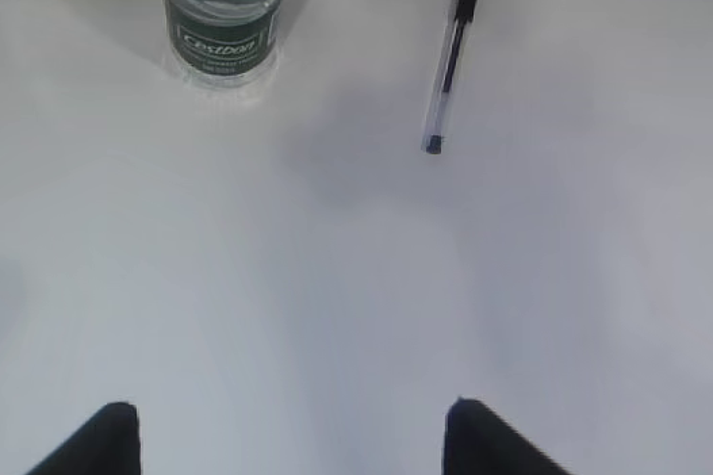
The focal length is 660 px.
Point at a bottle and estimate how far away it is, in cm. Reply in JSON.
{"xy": [221, 12], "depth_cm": 29.7}
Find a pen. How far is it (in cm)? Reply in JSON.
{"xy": [437, 99], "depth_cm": 39.1}
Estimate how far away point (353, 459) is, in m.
0.36
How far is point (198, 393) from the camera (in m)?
0.36
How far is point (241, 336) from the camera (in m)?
0.36
